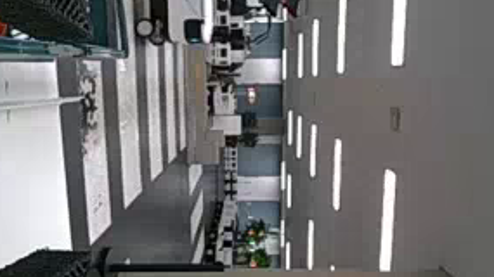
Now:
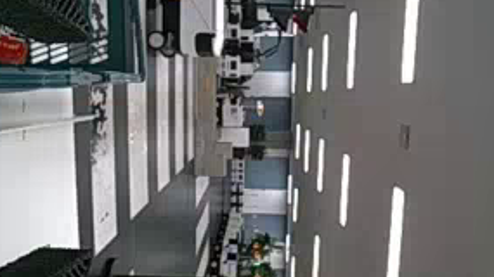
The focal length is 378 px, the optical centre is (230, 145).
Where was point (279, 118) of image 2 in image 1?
[271, 105]
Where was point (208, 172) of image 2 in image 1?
[201, 160]
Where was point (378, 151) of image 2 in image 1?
[370, 134]
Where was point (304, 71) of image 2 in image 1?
[294, 57]
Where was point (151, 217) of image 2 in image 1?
[145, 206]
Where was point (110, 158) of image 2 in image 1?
[101, 146]
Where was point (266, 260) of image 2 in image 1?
[261, 246]
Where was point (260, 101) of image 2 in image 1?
[252, 88]
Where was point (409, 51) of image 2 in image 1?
[399, 33]
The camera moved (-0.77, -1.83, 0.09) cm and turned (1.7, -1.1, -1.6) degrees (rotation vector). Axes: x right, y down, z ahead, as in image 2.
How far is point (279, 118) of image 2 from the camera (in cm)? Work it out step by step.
Same point in image 1: (271, 105)
Lens distortion: small
Without the rotation = (271, 105) rotated by (-1.7, 1.1, 1.6) degrees = (279, 117)
Parallax in y = 117 - 118 = -1 px, too small to triangulate
Depth by eye ≈ 1182.1 cm
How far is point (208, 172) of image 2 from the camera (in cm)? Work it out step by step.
Same point in image 1: (201, 160)
Lens distortion: small
Without the rotation = (201, 160) rotated by (-1.7, 1.1, 1.6) degrees = (208, 171)
Parallax in y = 171 - 172 = -1 px, too small to triangulate
Depth by eye ≈ 688.5 cm
